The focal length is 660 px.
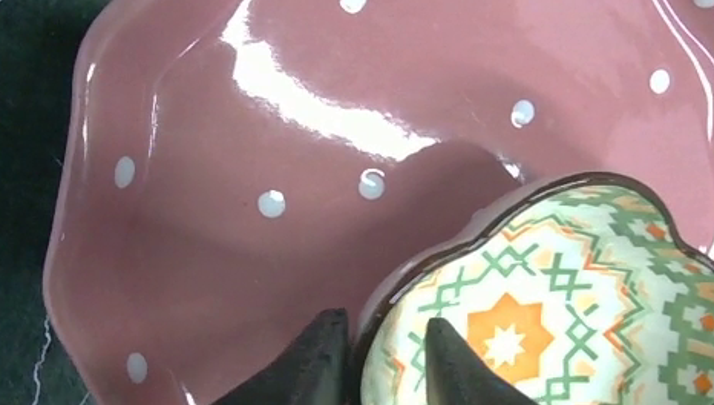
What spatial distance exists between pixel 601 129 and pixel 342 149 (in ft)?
0.235

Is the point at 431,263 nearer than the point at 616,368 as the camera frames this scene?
Yes

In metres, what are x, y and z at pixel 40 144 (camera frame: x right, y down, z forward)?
(-0.085, -0.015, 0.184)

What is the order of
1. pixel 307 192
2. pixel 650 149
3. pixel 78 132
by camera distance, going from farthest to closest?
pixel 650 149, pixel 307 192, pixel 78 132

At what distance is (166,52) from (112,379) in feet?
0.229

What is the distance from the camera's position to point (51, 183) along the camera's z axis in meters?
0.187

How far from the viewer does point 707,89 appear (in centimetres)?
17.9

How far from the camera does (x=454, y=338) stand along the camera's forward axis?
0.410 ft

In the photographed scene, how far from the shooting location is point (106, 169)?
0.138 metres

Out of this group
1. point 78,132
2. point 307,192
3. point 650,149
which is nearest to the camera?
point 78,132

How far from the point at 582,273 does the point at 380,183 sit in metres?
0.055

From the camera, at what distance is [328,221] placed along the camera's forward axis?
6.39 inches

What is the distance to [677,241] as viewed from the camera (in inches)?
5.79

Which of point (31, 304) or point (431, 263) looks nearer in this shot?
point (431, 263)

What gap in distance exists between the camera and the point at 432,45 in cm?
16.2

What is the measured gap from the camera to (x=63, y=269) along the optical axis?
13.5 centimetres

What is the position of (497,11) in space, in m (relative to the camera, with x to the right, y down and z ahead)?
(0.035, -0.047, 0.165)

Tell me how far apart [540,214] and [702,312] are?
0.154ft

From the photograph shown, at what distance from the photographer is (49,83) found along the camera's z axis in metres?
0.182

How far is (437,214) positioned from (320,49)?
49 millimetres

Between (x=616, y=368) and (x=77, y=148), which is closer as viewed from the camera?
(x=77, y=148)

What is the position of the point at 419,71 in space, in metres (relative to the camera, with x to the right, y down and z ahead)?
(0.015, -0.031, 0.162)

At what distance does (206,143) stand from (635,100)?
0.370 feet
